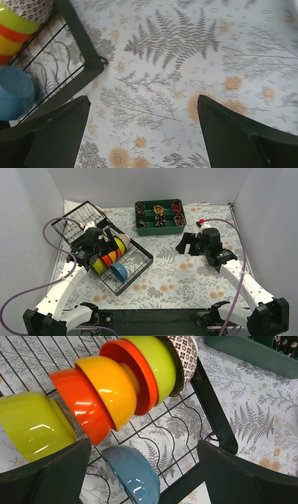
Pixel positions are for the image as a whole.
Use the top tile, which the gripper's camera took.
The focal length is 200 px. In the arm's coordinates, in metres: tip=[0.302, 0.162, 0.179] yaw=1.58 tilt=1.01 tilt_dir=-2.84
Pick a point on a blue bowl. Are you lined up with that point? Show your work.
Blue bowl: pixel (7, 92)
Where the gripper would land if lowered straight down: (188, 95)
Gap right in the picture: about -0.298 m
Gap up in the picture: about 0.002 m
Picture right, in the arm's axes = (cos(yaw), sin(yaw)) = (cos(1.58), sin(1.58)) = (-0.009, 1.000)
Picture up, in the arm's axes = (-sin(yaw), cos(yaw)) = (-1.000, -0.009)
Move = gap right * picture right + gap up * picture up = -0.298 * (-0.009, 1.000) + 0.002 * (-1.000, -0.009) = (0.001, -0.298) m
New position = tip + move = (0.302, 0.162) + (0.001, -0.298) = (0.303, -0.136) m
Distance to move = sqrt(0.001^2 + (-0.298)^2) = 0.298 m
Lined up (within 0.02 m)? 0.298 >= 0.02, so no
